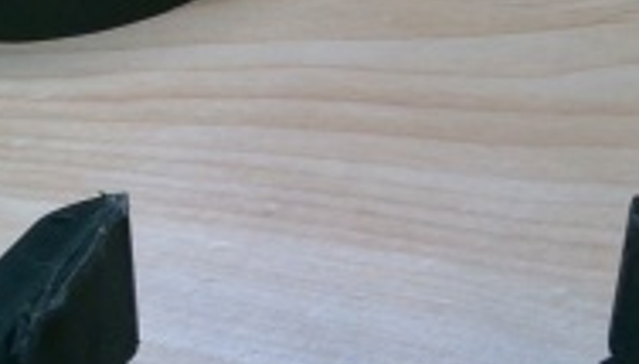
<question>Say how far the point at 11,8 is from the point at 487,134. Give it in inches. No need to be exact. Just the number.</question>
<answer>5</answer>
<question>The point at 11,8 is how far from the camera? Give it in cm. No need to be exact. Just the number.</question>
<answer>19</answer>
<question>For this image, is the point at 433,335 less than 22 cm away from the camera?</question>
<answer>yep</answer>
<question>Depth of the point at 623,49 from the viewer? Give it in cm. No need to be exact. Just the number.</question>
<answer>18</answer>
